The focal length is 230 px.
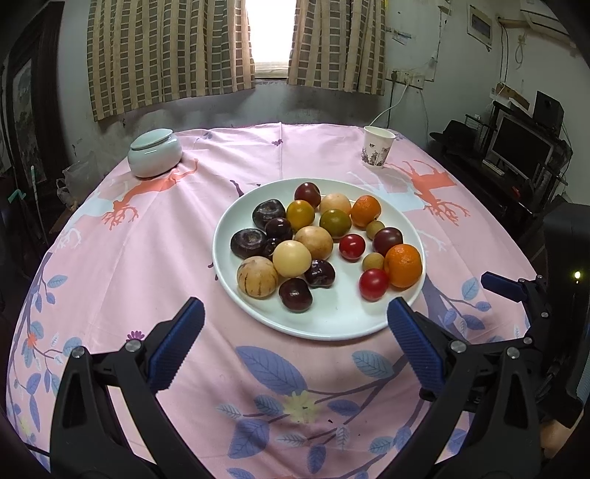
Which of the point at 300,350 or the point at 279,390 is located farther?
the point at 300,350

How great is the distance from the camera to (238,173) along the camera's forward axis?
17.04 inches

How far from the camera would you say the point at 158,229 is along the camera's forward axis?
0.999ft

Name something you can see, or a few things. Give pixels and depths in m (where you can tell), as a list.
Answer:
- white plate [332, 324]: 0.204 m
- pink tablecloth [147, 235]: 0.292 m
- monitor [520, 147]
- paper cup [377, 147]: 0.431 m
- striped melon-like fruit [257, 276]: 0.209 m
- pale lidded jar [155, 153]: 0.401 m

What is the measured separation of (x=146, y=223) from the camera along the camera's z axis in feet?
1.029

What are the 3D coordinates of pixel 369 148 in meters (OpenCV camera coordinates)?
(0.160, -0.183, 0.445)

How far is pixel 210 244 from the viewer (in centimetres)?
28.3

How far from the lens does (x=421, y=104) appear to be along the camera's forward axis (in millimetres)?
1023

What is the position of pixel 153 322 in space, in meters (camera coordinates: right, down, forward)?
(-0.154, 0.096, 0.198)

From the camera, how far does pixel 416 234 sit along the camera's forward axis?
0.268m

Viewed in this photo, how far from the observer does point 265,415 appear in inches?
5.64

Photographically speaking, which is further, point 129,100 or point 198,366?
point 129,100

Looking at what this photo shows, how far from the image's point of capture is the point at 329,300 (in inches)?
9.04

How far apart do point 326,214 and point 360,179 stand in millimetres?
192

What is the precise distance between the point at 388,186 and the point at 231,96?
37.00 inches

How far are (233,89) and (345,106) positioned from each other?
0.574m

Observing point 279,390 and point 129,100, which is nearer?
point 279,390

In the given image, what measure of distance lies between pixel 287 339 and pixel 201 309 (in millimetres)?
120
